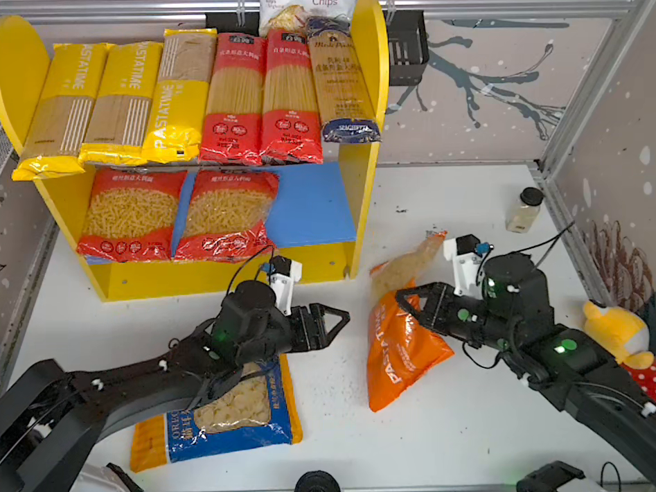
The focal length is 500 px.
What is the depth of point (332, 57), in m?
0.780
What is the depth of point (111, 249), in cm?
87.5
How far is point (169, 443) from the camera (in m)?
0.792
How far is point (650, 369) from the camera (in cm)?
83.1
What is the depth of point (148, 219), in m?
0.907
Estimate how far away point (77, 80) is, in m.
0.765
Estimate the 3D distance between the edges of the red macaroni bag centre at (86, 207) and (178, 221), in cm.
17.0
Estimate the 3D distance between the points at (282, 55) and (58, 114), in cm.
34.4
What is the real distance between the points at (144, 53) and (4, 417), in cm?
56.4
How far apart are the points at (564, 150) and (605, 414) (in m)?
0.863
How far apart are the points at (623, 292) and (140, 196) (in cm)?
96.8
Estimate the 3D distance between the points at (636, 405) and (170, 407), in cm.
49.0
